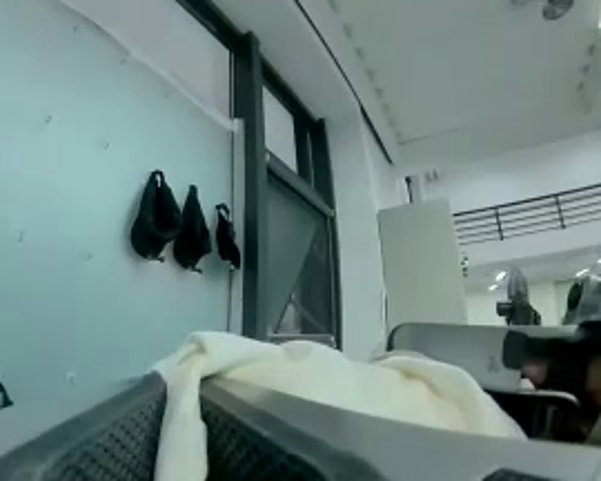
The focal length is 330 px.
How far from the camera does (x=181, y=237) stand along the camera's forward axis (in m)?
0.98

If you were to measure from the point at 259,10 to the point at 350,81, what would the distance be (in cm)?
88.8

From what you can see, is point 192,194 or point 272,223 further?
point 272,223

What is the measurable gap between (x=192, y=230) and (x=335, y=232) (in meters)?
1.26

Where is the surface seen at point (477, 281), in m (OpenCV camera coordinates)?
(3.590, 0.836, 7.047)

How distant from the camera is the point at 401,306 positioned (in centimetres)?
195.4

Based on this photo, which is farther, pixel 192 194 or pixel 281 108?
pixel 281 108

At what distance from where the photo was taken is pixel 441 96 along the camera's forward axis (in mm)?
2638

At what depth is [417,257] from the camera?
1990 mm

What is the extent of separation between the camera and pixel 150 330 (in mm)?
863

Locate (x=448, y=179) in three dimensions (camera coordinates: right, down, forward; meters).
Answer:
(3.122, -1.207, 7.270)

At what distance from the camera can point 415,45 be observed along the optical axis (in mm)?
2120

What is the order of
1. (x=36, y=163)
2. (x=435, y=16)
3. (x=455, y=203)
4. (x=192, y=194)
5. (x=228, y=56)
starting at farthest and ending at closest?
(x=455, y=203) → (x=435, y=16) → (x=228, y=56) → (x=192, y=194) → (x=36, y=163)

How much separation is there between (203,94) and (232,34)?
492mm

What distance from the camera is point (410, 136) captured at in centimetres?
318.1

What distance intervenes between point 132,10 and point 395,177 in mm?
2827

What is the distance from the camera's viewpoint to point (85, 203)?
70.6cm
